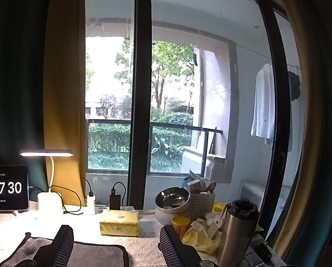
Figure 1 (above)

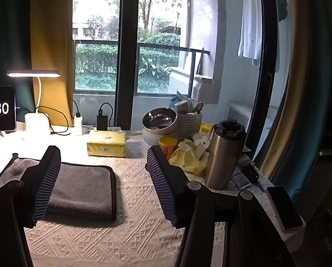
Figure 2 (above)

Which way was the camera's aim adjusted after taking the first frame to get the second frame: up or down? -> down
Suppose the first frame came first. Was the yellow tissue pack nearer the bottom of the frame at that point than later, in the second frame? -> yes
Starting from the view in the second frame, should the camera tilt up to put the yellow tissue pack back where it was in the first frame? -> yes
